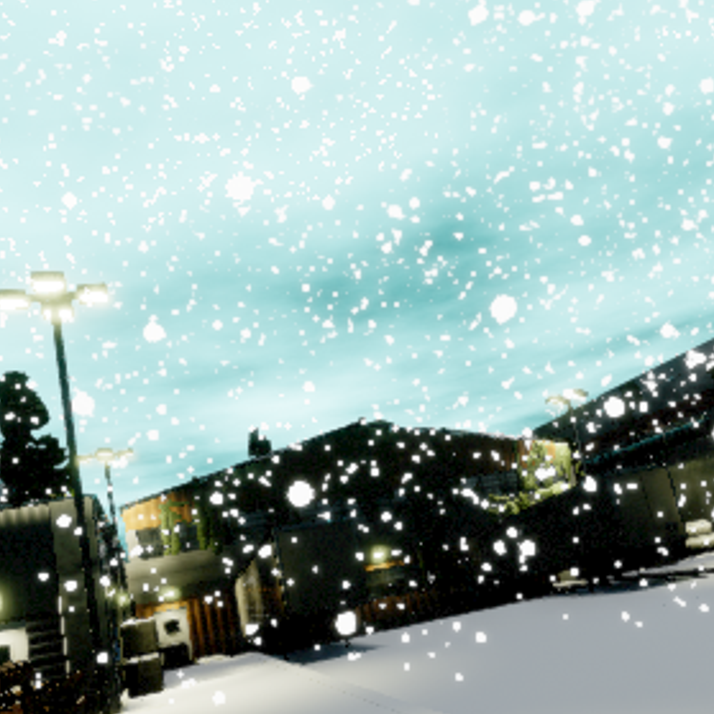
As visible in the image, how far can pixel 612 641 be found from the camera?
15.8 meters

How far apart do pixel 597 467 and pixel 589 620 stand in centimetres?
3392

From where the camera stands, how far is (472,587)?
1637 inches

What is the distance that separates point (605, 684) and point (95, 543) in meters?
12.1

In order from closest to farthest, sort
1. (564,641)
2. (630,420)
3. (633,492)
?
(564,641) < (633,492) < (630,420)

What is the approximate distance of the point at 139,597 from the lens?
3798 cm

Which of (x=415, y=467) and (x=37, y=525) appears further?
(x=415, y=467)

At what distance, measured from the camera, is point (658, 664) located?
12.1 meters

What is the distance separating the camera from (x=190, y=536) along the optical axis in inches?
1555

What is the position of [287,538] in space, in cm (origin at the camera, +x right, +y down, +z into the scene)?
(-213, 585, 2530)

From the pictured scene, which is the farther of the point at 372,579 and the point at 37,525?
the point at 372,579

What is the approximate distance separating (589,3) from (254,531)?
3677cm

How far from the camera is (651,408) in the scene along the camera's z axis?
49300mm

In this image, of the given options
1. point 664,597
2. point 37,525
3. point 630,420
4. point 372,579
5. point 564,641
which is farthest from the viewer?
point 630,420

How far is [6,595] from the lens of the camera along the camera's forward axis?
18.2m

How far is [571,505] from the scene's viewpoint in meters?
30.9

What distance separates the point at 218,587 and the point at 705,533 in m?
25.9

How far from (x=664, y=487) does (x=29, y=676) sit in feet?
75.6

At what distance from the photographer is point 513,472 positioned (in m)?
44.3

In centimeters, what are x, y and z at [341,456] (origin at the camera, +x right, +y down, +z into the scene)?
(-73, 546, 4228)

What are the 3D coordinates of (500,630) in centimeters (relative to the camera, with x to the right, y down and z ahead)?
(412, 796, 2259)

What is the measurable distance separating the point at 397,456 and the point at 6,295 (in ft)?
87.1
